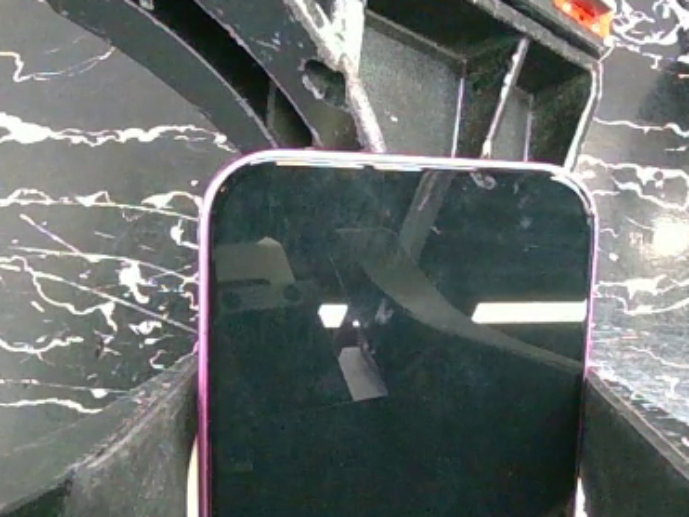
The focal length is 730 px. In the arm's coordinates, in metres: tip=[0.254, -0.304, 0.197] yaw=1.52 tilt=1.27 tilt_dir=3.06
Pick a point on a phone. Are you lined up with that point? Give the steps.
Phone: pixel (396, 302)
Going straight down, the gripper lands at: (400, 385)
Gap right in the image ≈ -0.003 m
Gap up in the image ≈ 0.006 m
Image right, in the arm's axes = (cos(yaw), sin(yaw)) = (cos(1.52), sin(1.52)) = (0.051, 0.999)
Image up, in the arm's axes = (-sin(yaw), cos(yaw)) = (-0.999, 0.051)
Move = gap right × image right + gap up × image up = -0.003 × (0.051, 0.999) + 0.006 × (-0.999, 0.051) = (-0.006, -0.003) m
Goal = tip + move = (0.254, -0.304) + (-0.006, -0.003) = (0.248, -0.307) m
Length of the move = √((-0.006)² + (-0.003)²) = 0.007 m
Lined up (within 0.02 m)? 0.007 < 0.02, so yes
